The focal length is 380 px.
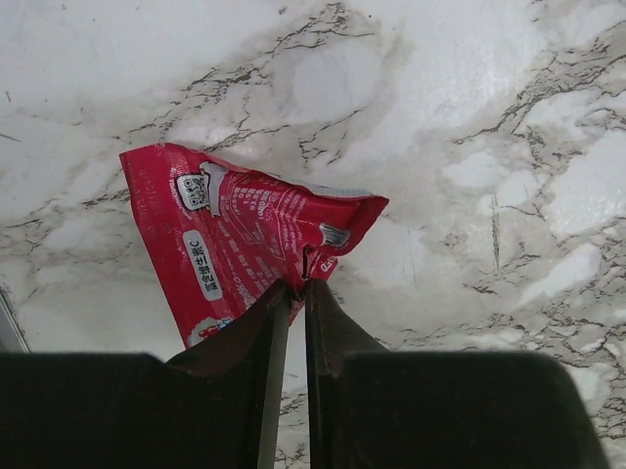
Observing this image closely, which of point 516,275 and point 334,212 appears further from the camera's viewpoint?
point 516,275

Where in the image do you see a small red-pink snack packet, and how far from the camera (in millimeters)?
[235,239], 140 millimeters

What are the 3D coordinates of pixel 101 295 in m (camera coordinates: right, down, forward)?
(-0.094, 0.024, 0.165)

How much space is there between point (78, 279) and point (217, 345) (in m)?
0.113

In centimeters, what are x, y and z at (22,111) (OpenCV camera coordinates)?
(-11.0, -4.8, 14.3)

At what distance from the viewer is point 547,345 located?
0.186 meters

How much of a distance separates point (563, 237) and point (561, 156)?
1.43 inches

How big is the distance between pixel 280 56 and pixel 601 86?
0.420ft

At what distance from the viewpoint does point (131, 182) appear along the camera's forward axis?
0.143m

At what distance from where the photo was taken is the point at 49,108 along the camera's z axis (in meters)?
0.143

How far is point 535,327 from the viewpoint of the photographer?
182 millimetres

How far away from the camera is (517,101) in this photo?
152 millimetres

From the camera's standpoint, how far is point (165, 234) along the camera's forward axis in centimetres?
14.8

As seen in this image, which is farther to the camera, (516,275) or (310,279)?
(516,275)

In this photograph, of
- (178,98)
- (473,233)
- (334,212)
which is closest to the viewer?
(334,212)

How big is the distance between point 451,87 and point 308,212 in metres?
0.079

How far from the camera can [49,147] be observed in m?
0.147

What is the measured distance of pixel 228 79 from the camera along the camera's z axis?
144 mm
